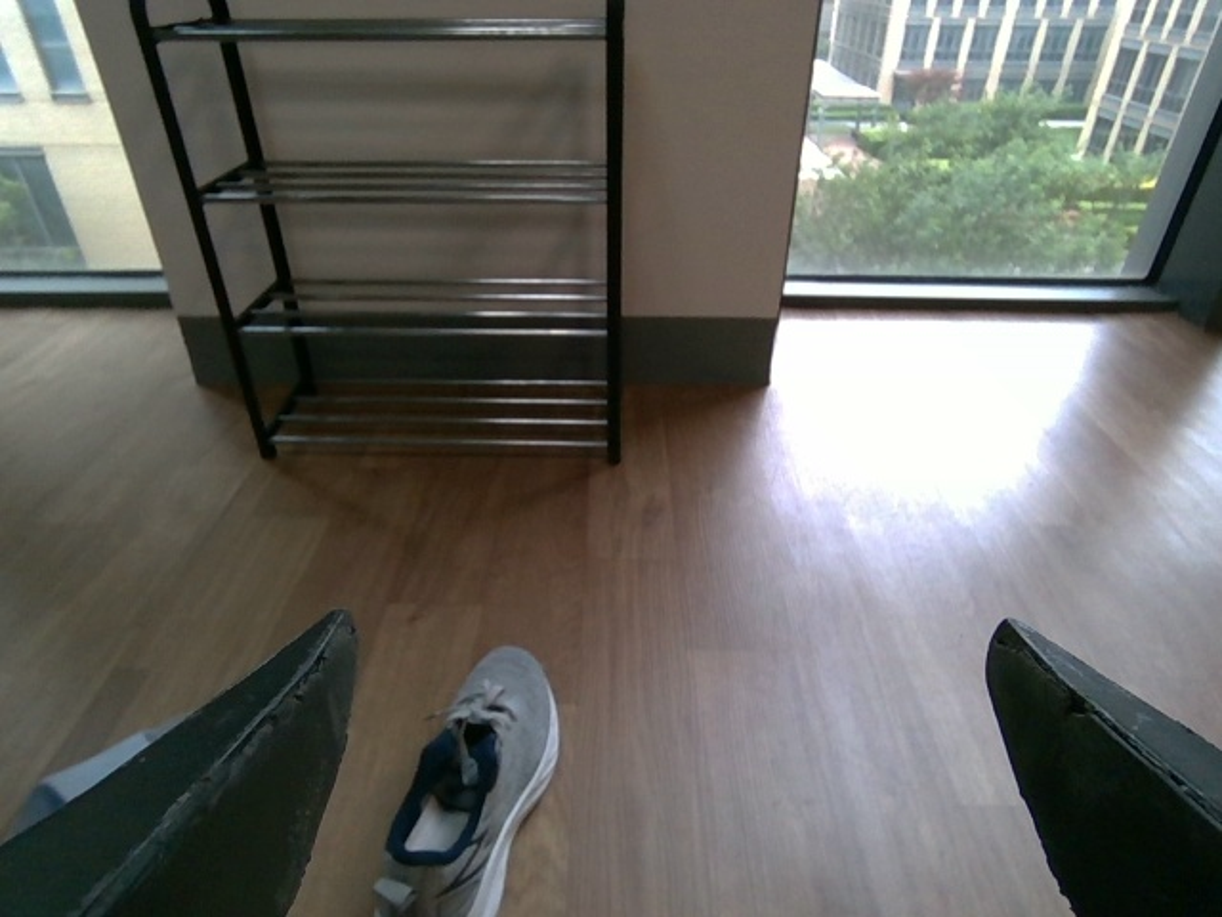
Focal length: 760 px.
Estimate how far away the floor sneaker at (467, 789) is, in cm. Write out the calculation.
Physical size ≈ 8.8 cm
Opposite edges: (418, 770), (526, 813)
Apparent size = √((526 - 418)² + (813 - 770)²) = 116 px
Depth = focal length × physical size / apparent size = 760 × 8.8 / 116 = 57.7 cm
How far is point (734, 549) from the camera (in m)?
0.893
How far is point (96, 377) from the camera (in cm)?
127.0
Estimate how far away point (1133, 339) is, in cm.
142.9
